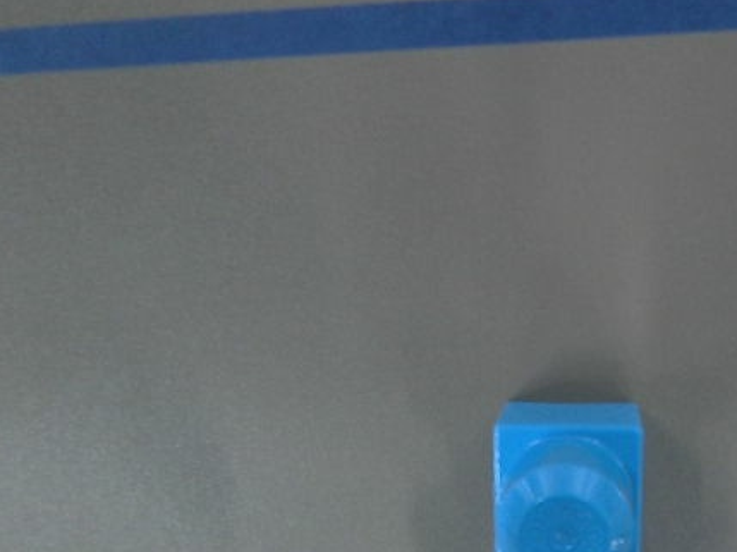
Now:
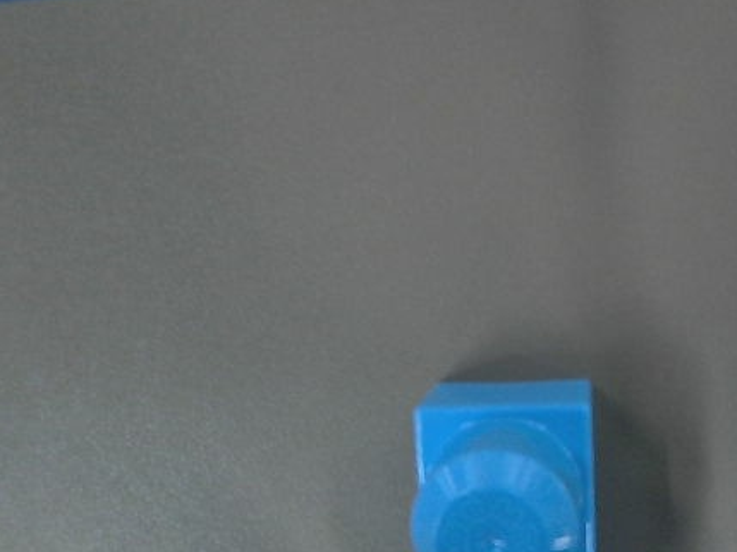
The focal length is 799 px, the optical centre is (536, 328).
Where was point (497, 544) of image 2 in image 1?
[569, 541]
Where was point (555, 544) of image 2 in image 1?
[612, 545]
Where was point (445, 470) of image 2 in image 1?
[523, 480]
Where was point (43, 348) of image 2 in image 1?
[169, 359]
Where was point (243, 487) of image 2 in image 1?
[334, 484]
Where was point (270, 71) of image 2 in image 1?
[378, 134]
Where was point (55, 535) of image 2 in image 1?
[169, 520]
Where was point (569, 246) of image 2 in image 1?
[625, 291]
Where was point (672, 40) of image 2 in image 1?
[720, 122]
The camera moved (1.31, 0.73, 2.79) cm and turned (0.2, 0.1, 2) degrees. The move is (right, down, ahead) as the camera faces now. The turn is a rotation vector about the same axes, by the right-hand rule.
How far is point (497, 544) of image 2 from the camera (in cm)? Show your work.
Match in image 1: (569, 541)
Lens distortion: small
With the camera's turn undone = (569, 541) rotated by (-0.2, -0.1, -2) degrees = (575, 543)
Shift in x = 575 - 497 = 78 px
Pixels from centre = 575 - 536 = 39 px
Depth = (focal length · move right - pixels from centre · move ahead) / shift = (799 · 1.31 - 39 · 2.79) / 78 = (1046.69 - 108.81) / 78 = 937.88 / 78 = 12.0 cm
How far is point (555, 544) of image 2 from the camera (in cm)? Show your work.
Match in image 1: (612, 545)
Lens distortion: small
With the camera's turn undone = (612, 545) rotated by (-0.2, -0.1, -2) degrees = (618, 545)
Shift in x = 618 - 555 = 63 px
Pixels from centre = 618 - 536 = 82 px
Depth = (focal length · move right - pixels from centre · move ahead) / shift = (799 · 1.31 - 82 · 2.79) / 63 = (1046.69 - 228.78) / 63 = 817.91 / 63 = 13.0 cm
